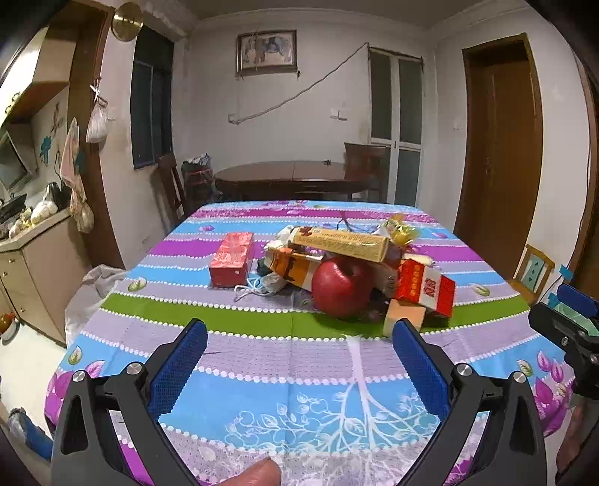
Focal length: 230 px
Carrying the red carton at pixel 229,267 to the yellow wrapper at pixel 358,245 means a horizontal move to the right in the frame.
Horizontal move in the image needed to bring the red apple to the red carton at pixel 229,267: left.
